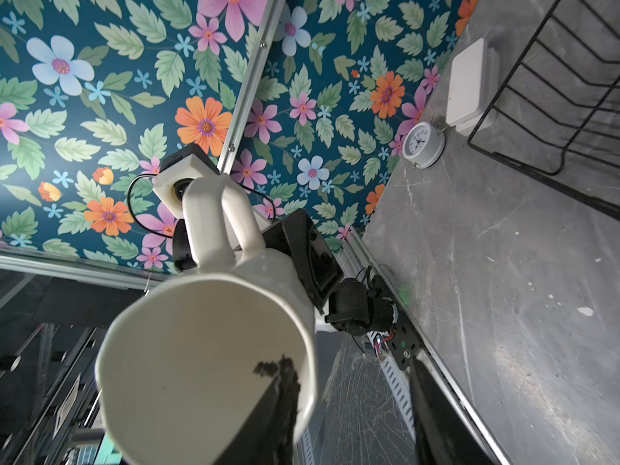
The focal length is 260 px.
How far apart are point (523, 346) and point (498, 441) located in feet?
0.395

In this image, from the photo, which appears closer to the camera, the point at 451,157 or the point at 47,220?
the point at 451,157

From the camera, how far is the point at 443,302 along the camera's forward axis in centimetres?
43.3

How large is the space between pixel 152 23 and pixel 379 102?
49.5 cm

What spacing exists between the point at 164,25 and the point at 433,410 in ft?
2.289

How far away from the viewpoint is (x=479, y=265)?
38.3 cm

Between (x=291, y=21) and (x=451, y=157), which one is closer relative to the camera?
(x=451, y=157)

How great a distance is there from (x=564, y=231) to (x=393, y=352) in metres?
0.346

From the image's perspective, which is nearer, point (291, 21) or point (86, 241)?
point (291, 21)

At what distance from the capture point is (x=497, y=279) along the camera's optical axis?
35.2 cm

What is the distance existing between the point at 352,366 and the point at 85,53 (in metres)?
0.797

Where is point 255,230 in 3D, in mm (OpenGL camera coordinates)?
(-32, 1, -172)

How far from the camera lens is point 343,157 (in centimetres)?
71.0

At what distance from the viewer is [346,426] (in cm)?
58.8

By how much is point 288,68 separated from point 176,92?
242 mm

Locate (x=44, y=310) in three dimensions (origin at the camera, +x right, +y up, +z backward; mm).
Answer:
(-668, -186, -794)

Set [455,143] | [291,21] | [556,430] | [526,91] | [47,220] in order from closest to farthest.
[556,430] → [526,91] → [455,143] → [291,21] → [47,220]

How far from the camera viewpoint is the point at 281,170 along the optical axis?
0.701 metres

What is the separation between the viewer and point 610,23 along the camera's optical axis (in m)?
0.278

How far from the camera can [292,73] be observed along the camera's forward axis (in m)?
0.601

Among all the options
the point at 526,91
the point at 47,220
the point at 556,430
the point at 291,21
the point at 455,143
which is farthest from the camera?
the point at 47,220

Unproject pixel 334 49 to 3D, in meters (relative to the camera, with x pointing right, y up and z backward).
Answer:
(0.059, 0.399, -0.590)

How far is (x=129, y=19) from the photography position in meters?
0.528
